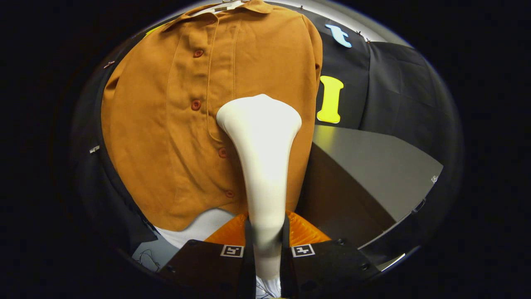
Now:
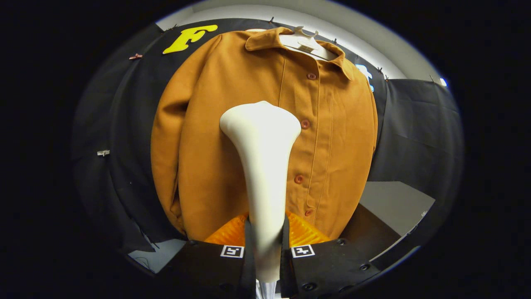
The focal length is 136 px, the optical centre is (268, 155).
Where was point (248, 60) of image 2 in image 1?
[161, 36]
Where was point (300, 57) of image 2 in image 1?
[201, 16]
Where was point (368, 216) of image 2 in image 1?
[325, 163]
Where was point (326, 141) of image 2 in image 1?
[224, 63]
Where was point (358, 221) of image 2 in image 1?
[315, 172]
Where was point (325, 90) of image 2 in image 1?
[226, 26]
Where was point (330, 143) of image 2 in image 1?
[231, 64]
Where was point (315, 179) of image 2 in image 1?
[216, 106]
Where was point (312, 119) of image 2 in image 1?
[205, 50]
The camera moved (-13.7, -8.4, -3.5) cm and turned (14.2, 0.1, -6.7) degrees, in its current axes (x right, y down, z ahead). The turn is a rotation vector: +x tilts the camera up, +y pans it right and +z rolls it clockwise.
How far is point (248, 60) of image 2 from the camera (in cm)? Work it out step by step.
In image 1: (161, 36)
Lens distortion: too large to triangulate
Depth: about 15.7 cm
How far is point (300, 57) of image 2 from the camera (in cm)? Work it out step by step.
In image 1: (201, 16)
Lens distortion: too large to triangulate
Depth: about 16.0 cm
